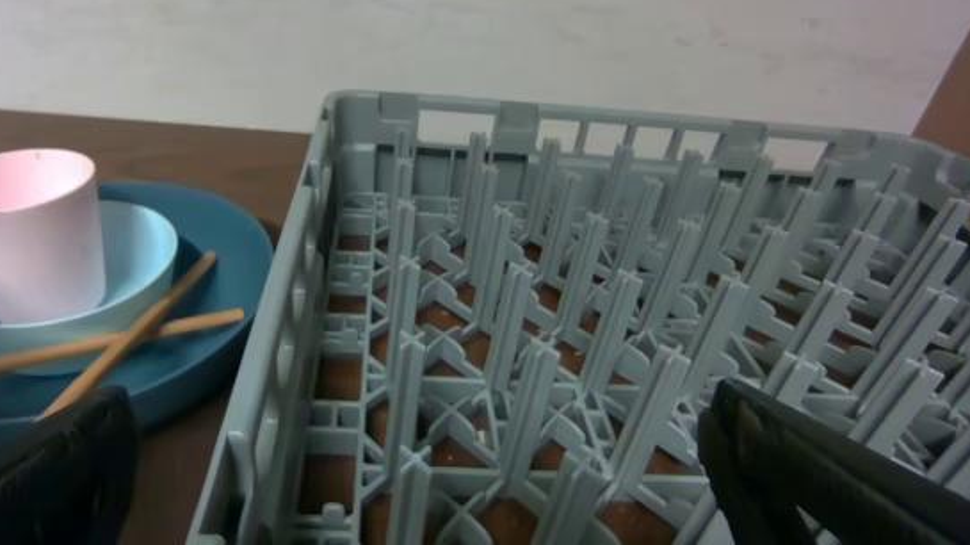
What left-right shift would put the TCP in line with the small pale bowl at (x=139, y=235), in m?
Should be 0.170 metres left.
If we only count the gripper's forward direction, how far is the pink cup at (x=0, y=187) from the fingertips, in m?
Approximately 0.222 metres.
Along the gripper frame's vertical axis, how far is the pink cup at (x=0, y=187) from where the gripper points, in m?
Move the gripper 0.043 metres down.
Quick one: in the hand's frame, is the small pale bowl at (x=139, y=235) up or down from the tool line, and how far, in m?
Go 0.086 metres down.
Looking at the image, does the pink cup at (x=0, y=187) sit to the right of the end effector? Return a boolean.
False
